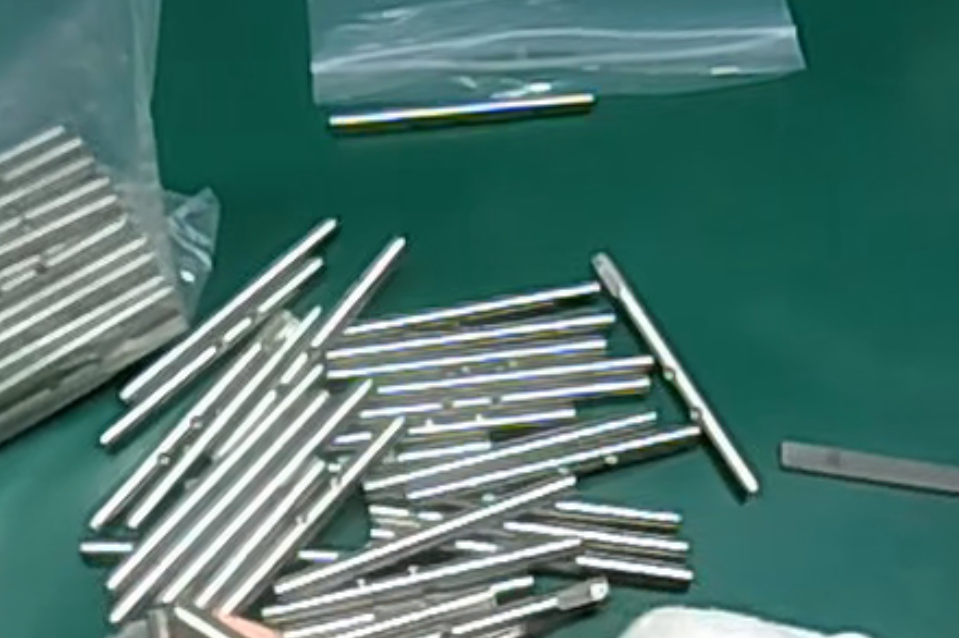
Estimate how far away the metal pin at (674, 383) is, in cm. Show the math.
Endpoints: (595, 257), (755, 498)
Real span ≈ 7.7 cm
Apparent span = √((755 − 595)² + (498 − 257)²) = 289 px
Focal length ≈ 1460 px
Depth = focal length × real span ÷ apparent span = 1460 × 7.7 ÷ 289 = 38.9 cm
